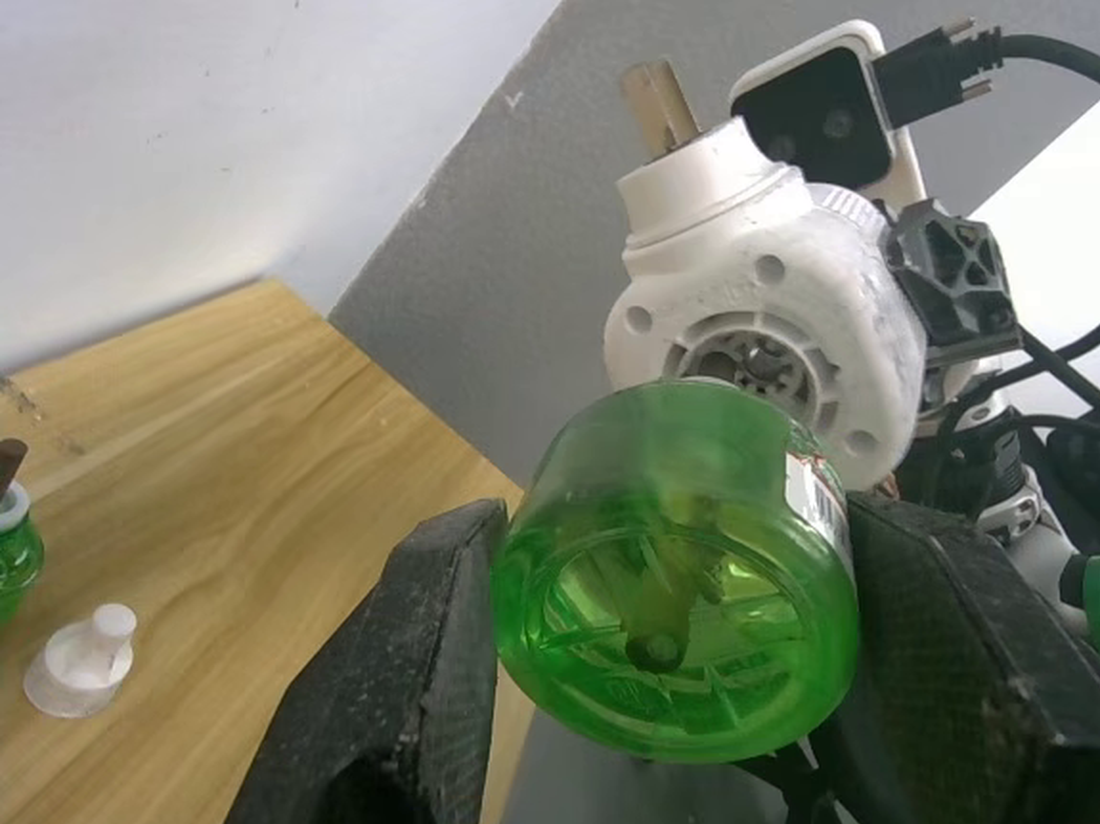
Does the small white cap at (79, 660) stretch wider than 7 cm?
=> No.
